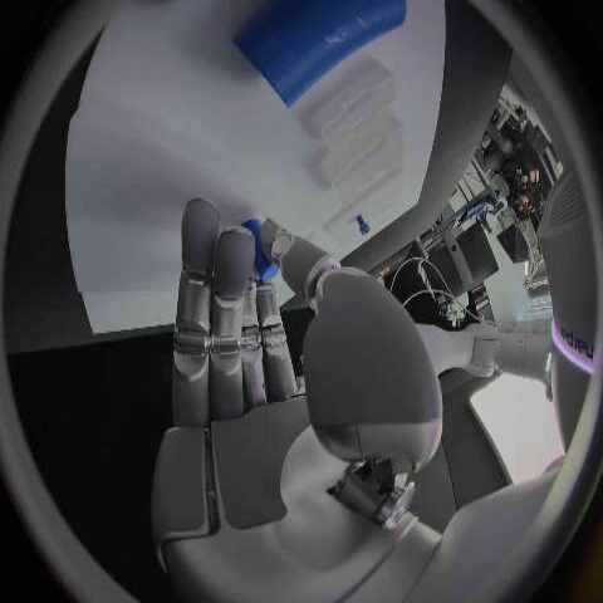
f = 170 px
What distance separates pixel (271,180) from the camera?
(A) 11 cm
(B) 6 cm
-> A
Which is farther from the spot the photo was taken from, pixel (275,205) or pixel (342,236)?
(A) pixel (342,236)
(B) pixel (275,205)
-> A
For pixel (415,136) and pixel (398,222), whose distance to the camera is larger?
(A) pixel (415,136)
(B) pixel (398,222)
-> B
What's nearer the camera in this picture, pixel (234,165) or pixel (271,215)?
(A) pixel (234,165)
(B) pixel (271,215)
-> A
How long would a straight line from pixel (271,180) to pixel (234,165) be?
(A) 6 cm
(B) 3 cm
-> B
